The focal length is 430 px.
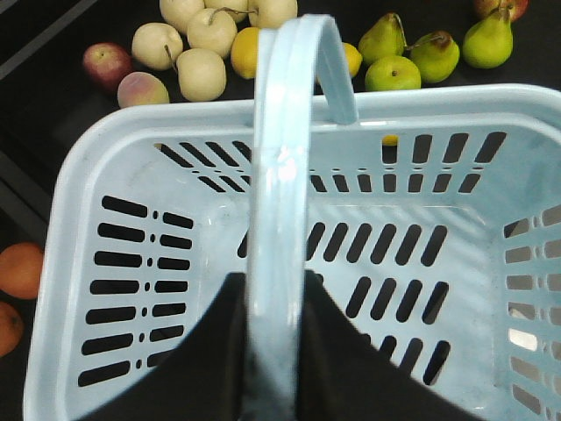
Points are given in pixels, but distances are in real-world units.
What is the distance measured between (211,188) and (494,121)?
21.5 centimetres

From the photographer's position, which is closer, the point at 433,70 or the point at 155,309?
the point at 155,309

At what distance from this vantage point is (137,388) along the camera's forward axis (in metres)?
0.066

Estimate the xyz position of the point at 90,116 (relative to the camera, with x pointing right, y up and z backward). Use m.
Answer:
(-0.290, 0.125, -0.705)

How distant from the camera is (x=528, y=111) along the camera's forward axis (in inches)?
7.63

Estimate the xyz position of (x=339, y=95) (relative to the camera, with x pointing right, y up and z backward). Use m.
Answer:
(0.029, 0.041, -0.180)

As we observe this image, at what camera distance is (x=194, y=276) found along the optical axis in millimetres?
352

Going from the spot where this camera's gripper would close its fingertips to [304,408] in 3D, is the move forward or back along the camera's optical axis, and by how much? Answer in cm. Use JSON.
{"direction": "back", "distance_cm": 2.5}

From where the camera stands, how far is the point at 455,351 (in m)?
0.298

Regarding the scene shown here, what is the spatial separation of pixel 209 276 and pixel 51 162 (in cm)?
44.0

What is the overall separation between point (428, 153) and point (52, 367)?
9.36 inches

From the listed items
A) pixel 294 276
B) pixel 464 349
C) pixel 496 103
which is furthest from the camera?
pixel 464 349

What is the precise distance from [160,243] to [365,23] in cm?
56.2

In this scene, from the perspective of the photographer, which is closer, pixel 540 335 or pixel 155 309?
pixel 540 335

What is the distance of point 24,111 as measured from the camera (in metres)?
0.717

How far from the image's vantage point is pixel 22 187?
1.914ft

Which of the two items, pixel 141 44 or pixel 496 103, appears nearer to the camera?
pixel 496 103

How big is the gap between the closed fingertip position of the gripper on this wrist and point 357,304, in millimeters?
228

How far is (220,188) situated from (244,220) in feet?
0.113

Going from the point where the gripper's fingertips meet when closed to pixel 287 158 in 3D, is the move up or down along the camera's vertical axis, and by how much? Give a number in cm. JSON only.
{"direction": "up", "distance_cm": 3.8}

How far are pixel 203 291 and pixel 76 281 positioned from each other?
0.130 m

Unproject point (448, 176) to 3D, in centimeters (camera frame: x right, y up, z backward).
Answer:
(11.8, 1.1, -28.9)

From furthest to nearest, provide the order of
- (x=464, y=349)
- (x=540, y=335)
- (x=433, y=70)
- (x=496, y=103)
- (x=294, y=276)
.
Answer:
(x=433, y=70)
(x=464, y=349)
(x=540, y=335)
(x=496, y=103)
(x=294, y=276)

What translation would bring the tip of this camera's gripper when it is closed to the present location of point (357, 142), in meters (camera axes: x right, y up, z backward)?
(0.046, 0.057, -0.111)

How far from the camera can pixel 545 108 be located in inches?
7.40

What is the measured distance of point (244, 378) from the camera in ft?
0.324

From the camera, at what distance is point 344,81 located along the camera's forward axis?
0.556 ft
